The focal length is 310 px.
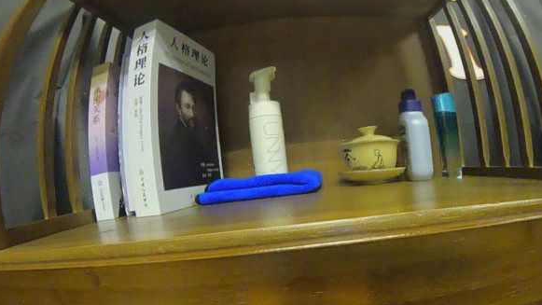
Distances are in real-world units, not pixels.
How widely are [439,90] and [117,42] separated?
0.544 m

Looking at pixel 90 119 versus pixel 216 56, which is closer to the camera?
pixel 90 119

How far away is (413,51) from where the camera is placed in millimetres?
496

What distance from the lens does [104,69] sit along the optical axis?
1.155 ft

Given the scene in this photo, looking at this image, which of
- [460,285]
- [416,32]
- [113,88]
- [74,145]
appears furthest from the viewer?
[416,32]

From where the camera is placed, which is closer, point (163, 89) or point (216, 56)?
point (163, 89)

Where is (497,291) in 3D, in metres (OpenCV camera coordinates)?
(0.117, 0.074, 0.109)

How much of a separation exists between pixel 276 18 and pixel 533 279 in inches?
22.44

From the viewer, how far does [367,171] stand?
35.0cm

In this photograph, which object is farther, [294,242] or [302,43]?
[302,43]

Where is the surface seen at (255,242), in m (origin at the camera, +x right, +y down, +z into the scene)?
(-0.008, 0.047, 0.136)

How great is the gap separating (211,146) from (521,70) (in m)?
0.424

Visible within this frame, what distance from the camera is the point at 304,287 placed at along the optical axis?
124 millimetres

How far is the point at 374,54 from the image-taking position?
19.72 inches

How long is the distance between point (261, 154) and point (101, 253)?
10.27 inches

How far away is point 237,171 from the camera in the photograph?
1.606 ft

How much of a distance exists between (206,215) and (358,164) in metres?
0.206

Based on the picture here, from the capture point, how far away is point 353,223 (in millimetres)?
134

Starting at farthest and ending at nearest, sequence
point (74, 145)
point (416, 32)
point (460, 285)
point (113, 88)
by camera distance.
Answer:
1. point (416, 32)
2. point (113, 88)
3. point (74, 145)
4. point (460, 285)

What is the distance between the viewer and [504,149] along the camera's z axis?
0.311 m

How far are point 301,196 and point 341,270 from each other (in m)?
0.179

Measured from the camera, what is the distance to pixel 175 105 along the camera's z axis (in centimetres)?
34.7

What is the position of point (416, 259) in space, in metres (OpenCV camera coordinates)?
(0.067, 0.054, 0.120)
